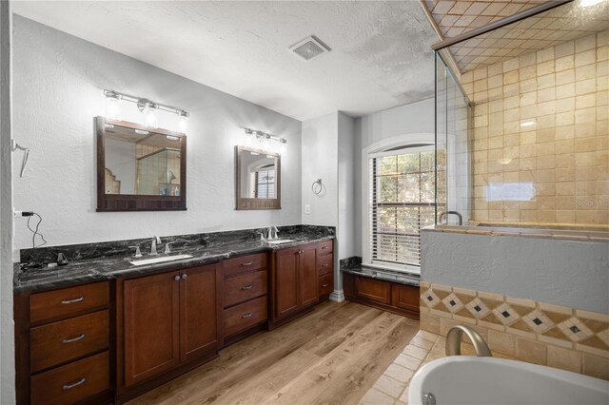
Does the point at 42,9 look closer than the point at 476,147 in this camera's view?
Yes

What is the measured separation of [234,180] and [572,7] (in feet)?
9.83

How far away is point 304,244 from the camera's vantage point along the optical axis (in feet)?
10.3

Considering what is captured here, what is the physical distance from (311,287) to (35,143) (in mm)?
2850

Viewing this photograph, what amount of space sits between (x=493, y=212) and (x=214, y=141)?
2813 mm

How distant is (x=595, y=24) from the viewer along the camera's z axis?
1650mm

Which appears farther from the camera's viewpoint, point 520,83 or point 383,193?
point 383,193

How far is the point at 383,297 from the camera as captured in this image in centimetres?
328

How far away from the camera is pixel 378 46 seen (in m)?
2.17

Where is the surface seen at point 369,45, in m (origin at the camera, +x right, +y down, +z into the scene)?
(0.54, -1.31, 2.15)

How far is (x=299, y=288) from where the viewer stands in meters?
3.03

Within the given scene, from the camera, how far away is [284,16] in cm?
181

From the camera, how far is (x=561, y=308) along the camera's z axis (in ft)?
3.33

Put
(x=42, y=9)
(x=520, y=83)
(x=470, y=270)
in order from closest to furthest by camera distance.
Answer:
(x=470, y=270) → (x=42, y=9) → (x=520, y=83)

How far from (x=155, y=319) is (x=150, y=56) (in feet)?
7.20

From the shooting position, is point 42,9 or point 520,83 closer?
point 42,9

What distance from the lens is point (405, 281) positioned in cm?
309

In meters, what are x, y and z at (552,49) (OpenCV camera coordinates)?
(1.84, -1.13, 1.91)

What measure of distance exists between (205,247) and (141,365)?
113cm

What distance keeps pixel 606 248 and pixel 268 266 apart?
2.40 metres

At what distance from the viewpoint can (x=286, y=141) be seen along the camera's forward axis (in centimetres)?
376

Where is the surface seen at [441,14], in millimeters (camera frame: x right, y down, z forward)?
(884, -1216, 1667)

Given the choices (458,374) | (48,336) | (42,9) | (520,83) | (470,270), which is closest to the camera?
(458,374)
